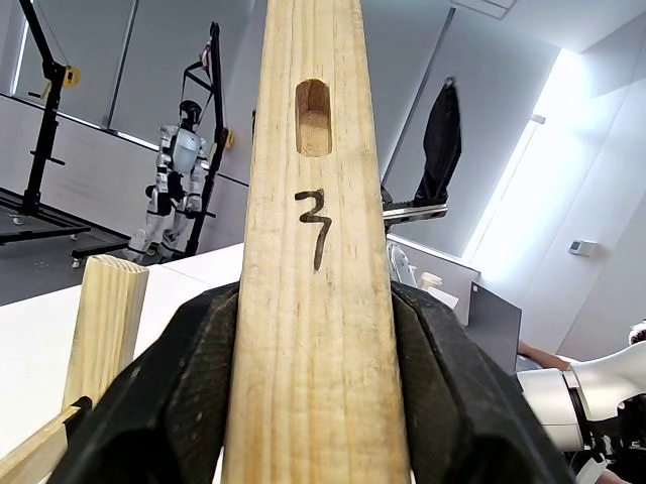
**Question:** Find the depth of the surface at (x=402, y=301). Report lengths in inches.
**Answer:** 3.0 inches

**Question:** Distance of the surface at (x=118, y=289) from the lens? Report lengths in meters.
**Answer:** 0.218 meters

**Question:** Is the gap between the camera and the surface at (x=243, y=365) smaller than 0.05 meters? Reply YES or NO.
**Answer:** NO

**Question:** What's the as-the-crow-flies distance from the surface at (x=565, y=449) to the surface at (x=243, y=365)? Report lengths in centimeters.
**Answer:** 32.5 centimeters

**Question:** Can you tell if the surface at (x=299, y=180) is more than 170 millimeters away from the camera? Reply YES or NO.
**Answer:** NO

